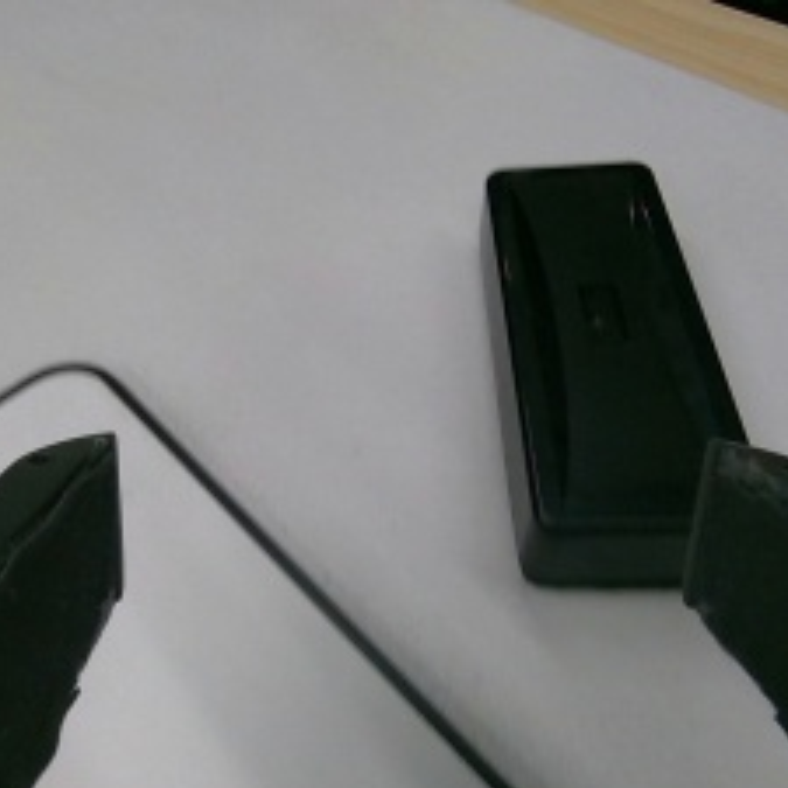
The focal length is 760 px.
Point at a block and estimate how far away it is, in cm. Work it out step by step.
Location: (604, 351)
Opposite edges: (500, 388), (719, 364)
Size in pixels = √((719 - 500)² + (388 - 364)²) = 220 px
Physical size ≈ 5.1 cm
Depth = focal length × physical size / size in pixels = 760 × 5.1 / 220 = 17.6 cm
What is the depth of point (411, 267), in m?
0.245
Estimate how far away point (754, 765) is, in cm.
15.1
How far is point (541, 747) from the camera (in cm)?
15.7
